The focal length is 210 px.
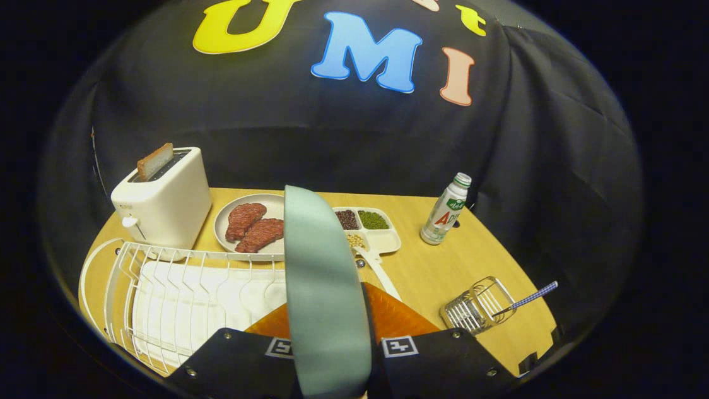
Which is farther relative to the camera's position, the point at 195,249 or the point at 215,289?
the point at 195,249

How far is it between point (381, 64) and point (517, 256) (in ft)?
3.485

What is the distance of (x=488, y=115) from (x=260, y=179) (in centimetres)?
98.5

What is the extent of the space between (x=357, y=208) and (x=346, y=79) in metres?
0.433

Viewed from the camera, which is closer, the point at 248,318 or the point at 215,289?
the point at 248,318

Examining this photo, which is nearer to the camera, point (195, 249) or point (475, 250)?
point (195, 249)

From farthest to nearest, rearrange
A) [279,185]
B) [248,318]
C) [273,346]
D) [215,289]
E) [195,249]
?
[279,185], [195,249], [215,289], [248,318], [273,346]

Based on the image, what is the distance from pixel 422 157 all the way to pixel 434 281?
1.797ft

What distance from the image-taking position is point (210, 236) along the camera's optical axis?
1.126 ft

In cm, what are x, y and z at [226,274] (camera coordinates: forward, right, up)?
(26.9, -20.8, -14.1)

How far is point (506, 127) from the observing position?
0.715 metres

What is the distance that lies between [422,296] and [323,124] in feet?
1.861

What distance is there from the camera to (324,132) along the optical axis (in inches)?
23.24

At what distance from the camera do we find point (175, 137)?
416 millimetres

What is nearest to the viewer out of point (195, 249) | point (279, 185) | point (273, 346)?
point (273, 346)

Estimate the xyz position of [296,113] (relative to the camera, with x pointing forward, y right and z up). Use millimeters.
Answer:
(527, -161, 281)

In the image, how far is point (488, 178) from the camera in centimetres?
84.7

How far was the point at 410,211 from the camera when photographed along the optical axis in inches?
23.58

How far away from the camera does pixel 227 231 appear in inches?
13.41

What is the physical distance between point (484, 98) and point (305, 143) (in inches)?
31.24

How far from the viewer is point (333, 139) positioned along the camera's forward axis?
24.14 inches

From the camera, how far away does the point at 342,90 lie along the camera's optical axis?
20.81 inches

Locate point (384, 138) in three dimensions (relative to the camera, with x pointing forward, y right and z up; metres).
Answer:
(0.668, 0.103, 0.236)
